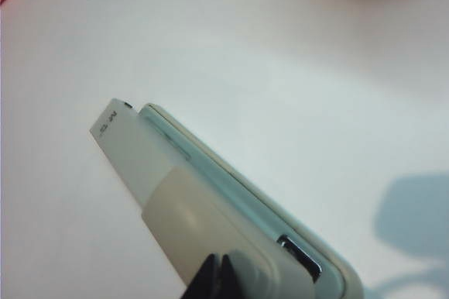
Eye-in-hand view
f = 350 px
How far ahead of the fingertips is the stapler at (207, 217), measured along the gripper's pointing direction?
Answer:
Along where the gripper points, the separation between its tips and the stapler at (207, 217) is 0.7 inches.
